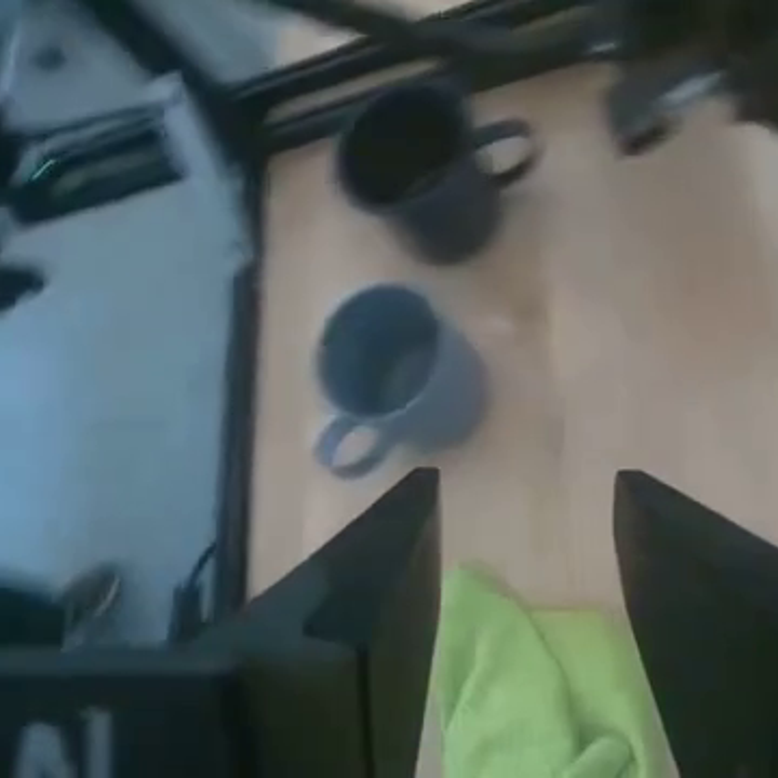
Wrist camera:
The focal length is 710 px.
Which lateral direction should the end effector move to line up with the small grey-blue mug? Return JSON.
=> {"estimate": "left"}
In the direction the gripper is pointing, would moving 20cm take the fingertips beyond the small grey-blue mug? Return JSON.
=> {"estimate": false}
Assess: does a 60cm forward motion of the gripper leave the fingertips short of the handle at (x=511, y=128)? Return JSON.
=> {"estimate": false}
